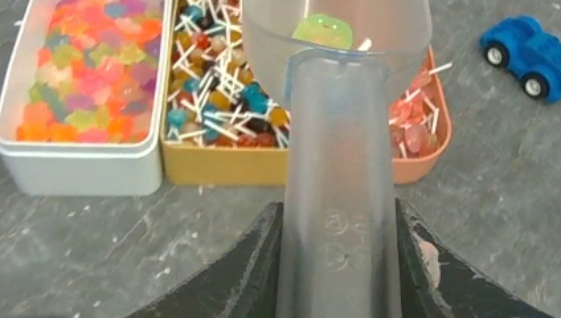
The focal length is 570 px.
**Question:** How far would I have to move to get from the spot at (130,11) to the spot at (125,73) in a straight line? Use inches.
**Answer:** Approximately 2.6 in

**Question:** Tell me how far into the scene the spot at (520,261) sits, measured from the camera. Use inches.
**Answer:** Approximately 16.8 in

**Question:** Distance, the spot at (228,39) to the spot at (249,190)? Use inches.
**Answer:** Approximately 5.1 in

